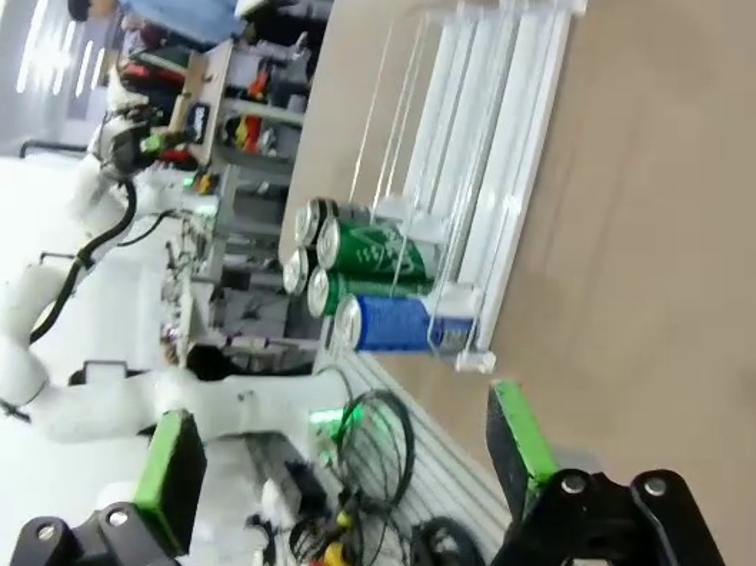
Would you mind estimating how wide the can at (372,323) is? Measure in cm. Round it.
5 centimeters
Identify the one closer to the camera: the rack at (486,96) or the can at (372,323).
the can
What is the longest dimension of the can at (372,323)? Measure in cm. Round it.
13 centimeters
